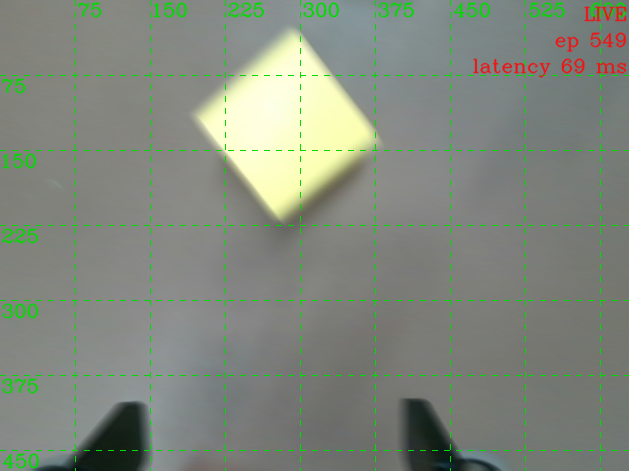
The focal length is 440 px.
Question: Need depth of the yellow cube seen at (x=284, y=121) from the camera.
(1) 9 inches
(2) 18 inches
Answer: (1)

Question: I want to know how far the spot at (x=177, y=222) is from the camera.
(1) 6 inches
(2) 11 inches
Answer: (2)

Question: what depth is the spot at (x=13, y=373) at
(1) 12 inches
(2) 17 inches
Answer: (1)

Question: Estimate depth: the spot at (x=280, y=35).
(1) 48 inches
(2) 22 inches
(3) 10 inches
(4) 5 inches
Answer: (3)

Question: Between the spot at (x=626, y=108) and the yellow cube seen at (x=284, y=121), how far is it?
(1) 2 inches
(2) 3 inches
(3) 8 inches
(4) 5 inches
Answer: (3)

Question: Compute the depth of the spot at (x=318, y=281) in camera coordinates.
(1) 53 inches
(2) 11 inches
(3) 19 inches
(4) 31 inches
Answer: (2)

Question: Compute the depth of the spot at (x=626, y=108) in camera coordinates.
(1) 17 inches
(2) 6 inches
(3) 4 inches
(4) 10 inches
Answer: (4)

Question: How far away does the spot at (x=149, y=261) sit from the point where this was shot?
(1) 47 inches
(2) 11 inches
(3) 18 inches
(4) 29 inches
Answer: (2)

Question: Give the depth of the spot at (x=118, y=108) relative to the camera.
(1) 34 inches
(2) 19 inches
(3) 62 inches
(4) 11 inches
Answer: (4)

